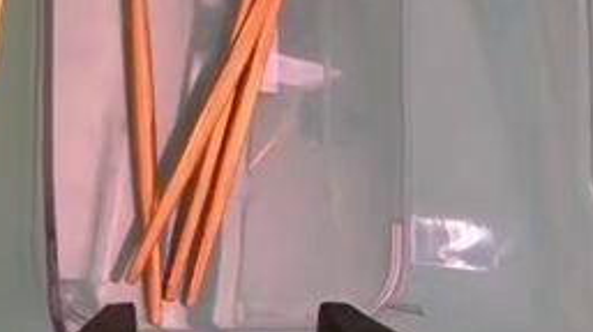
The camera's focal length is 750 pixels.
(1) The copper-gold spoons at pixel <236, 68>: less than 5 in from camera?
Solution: Nope.
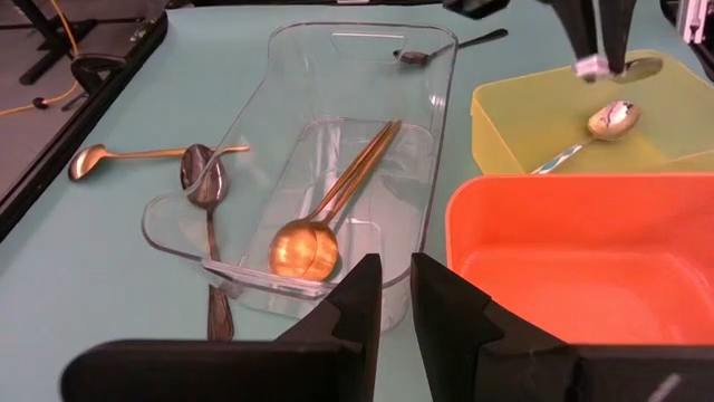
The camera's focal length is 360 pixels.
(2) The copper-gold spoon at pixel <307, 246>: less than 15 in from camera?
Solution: Yep.
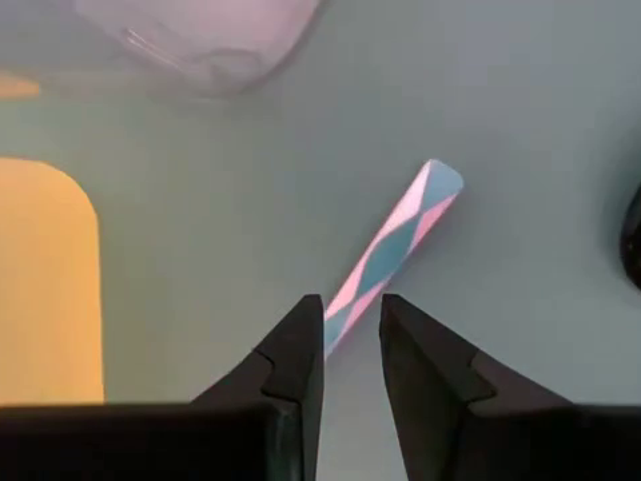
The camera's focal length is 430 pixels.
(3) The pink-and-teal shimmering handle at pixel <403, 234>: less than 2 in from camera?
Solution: Nope.
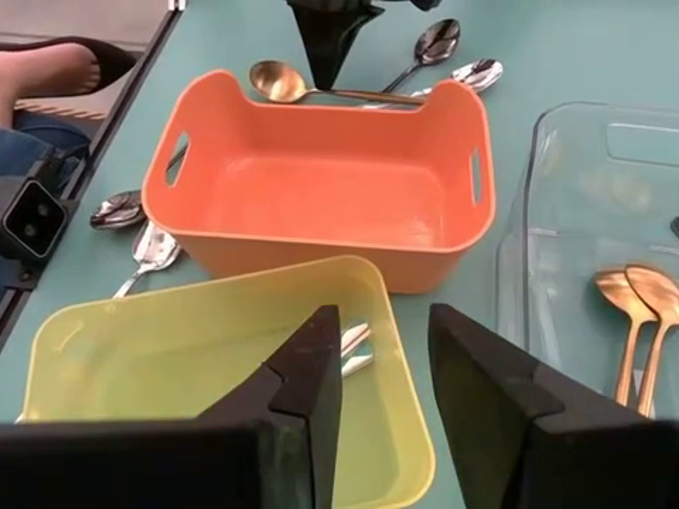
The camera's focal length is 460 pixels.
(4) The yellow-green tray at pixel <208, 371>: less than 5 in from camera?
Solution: Nope.
